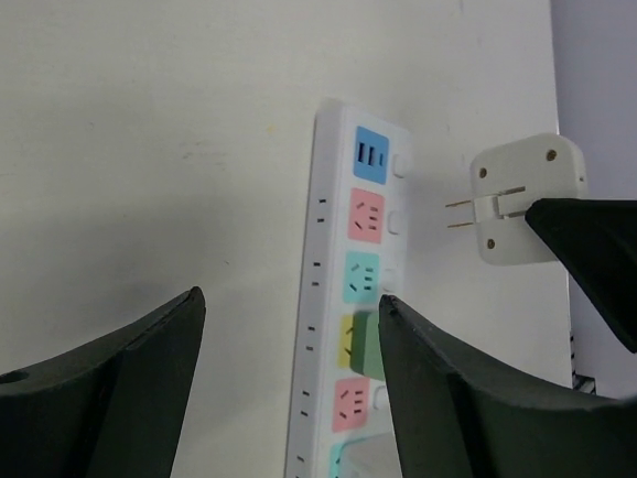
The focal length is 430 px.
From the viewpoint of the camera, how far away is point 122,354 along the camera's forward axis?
88 millimetres

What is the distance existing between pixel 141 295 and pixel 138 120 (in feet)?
0.296

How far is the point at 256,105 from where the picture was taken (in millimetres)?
269

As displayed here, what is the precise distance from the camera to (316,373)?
269 millimetres

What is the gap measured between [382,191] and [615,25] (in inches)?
21.55

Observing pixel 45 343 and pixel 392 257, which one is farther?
pixel 392 257

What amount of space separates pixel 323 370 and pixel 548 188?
162mm

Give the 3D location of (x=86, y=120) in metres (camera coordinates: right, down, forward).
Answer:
(-0.111, -0.057, 0.203)

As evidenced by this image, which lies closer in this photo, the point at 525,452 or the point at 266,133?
the point at 525,452

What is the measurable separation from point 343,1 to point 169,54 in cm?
15.4

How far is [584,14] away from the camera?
2.086 feet

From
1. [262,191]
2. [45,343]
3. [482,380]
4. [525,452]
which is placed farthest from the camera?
[262,191]

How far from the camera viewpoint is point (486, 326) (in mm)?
469

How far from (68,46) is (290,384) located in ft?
0.748

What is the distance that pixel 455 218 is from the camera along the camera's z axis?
0.426 metres

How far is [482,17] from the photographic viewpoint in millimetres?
465

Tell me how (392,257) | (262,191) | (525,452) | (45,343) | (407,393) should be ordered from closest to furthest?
1. (525,452)
2. (407,393)
3. (45,343)
4. (262,191)
5. (392,257)

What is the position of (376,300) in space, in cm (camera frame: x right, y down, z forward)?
(4.0, 4.2, 29.8)

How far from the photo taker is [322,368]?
10.54 inches

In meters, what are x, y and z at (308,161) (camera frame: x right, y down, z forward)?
(-0.007, -0.053, 0.297)

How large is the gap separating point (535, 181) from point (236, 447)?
0.225m

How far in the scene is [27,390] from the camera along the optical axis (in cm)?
6.3

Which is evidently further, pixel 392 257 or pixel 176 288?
pixel 392 257
